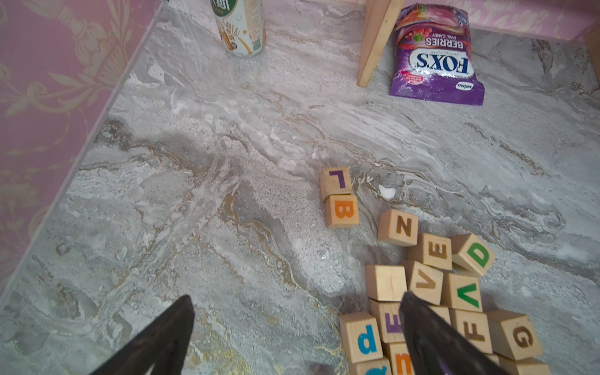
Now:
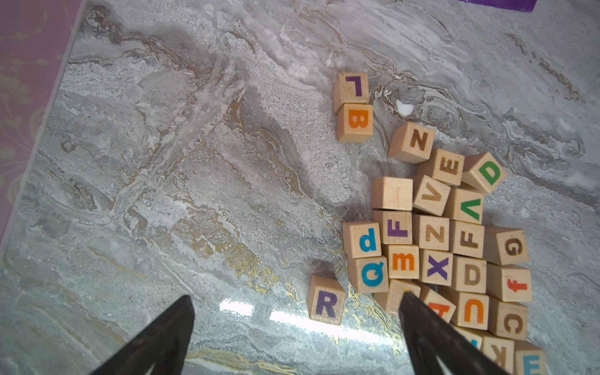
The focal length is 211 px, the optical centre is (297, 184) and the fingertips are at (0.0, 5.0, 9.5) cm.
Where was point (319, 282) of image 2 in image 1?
out of view
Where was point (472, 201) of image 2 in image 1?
[467, 286]
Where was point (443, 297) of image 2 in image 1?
out of view
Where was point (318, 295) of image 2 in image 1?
out of view
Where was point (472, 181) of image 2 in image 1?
[464, 264]
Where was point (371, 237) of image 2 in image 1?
[370, 336]
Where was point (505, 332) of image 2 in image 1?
out of view
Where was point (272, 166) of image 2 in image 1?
[264, 257]
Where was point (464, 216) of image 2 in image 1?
[463, 304]
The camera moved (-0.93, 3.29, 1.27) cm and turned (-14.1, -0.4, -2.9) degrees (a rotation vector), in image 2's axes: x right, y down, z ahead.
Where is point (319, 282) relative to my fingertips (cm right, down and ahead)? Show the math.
In image 1: out of view, so can't triangulate
Estimated depth ≈ 20.3 cm
Right of the camera ≈ 2.1 cm
Down from the camera ≈ 8.9 cm
From the fingertips = (right, down, depth) - fingertips = (2.1, 8.9, 20.3) - (0.0, 5.0, 9.5) = (2.1, 3.9, 10.8) cm
Between the fingers? no
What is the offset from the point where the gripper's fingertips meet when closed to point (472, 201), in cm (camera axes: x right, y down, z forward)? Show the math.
In image 1: (467, 286)
Lens distortion: small, but non-square pixels can throw off triangulation
Estimated depth ≈ 20.7 cm
Right of the camera ≈ 17.2 cm
Down from the camera ≈ 1.5 cm
From the fingertips = (right, down, depth) - fingertips = (17.2, 1.5, 20.7) - (0.0, 5.0, 9.5) = (17.2, -3.5, 11.2) cm
Between the fingers? no
